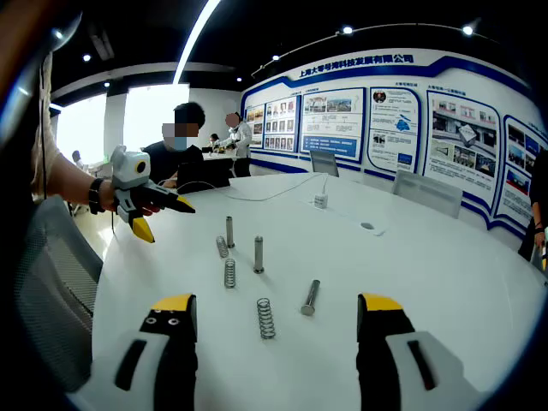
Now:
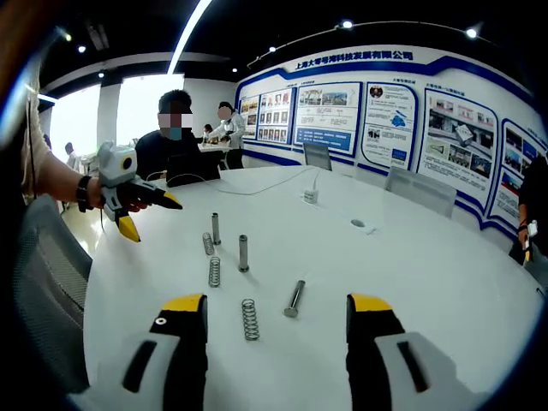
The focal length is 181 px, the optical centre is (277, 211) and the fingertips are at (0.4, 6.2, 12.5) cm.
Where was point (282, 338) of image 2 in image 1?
[297, 336]
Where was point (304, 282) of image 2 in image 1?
[319, 282]
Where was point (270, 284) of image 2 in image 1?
[285, 284]
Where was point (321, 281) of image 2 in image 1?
[334, 281]
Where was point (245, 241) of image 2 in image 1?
[260, 242]
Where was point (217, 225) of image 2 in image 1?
[231, 229]
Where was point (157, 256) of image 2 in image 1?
[170, 258]
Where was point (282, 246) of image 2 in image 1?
[295, 248]
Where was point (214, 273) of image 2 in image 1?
[229, 274]
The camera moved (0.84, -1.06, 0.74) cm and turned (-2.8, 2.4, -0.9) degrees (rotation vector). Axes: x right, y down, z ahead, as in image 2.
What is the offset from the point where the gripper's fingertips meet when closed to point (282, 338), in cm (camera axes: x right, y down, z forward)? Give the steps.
Same point in image 1: (297, 336)
Lens distortion: too large to triangulate
Depth ≈ 16.1 cm
Right of the camera ≈ 0.6 cm
Down from the camera ≈ 13.8 cm
Offset = (right, down, depth) - fingertips = (0.6, 13.8, 16.1) - (0.4, 6.2, 12.5) = (0.2, 7.6, 3.6) cm
Is that point where the fingertips would close? no
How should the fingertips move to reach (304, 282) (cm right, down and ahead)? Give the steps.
Same point in image 1: (319, 282)
Lens distortion: too large to triangulate
Depth ≈ 23.4 cm
Right of the camera ≈ 3.7 cm
Down from the camera ≈ 9.8 cm
Offset = (right, down, depth) - fingertips = (3.7, 9.8, 23.4) - (0.4, 6.2, 12.5) = (3.3, 3.6, 10.9) cm
Is that point where the fingertips would close? no
